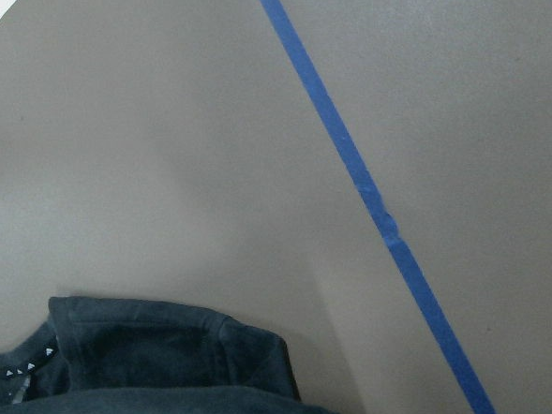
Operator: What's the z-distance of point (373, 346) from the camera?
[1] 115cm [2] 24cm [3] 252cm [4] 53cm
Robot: 2
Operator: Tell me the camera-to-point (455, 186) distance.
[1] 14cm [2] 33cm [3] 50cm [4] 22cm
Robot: 4
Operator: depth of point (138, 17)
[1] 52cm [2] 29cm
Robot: 2
